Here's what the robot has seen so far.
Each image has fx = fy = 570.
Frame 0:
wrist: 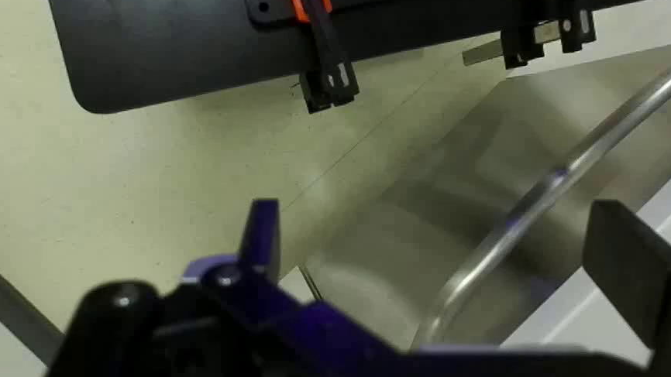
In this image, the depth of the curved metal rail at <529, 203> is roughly 20 inches.
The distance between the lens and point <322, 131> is 53 inches.
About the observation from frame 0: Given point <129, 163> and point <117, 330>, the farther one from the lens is point <129, 163>.
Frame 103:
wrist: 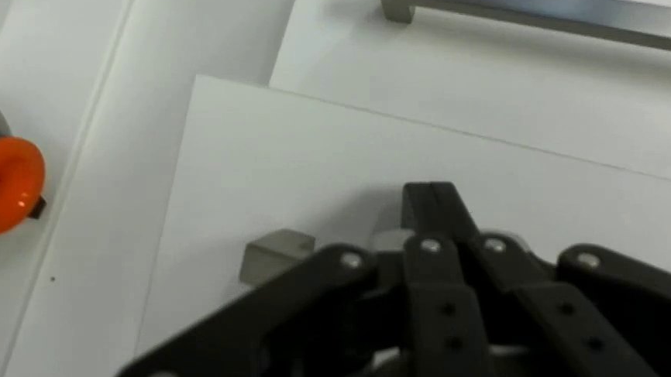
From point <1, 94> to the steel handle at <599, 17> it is 26 inches.
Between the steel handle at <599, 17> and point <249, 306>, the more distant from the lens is the steel handle at <599, 17>.
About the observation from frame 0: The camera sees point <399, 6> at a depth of 17 inches.
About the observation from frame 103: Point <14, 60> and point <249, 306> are 27 inches apart.
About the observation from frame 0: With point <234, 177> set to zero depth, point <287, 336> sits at -49 inches.
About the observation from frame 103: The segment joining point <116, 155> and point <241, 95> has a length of 19 inches.
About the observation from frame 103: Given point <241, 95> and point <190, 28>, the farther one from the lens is point <190, 28>.
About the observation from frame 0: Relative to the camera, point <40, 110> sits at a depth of 48 inches.
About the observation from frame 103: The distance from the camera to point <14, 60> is 26 inches.
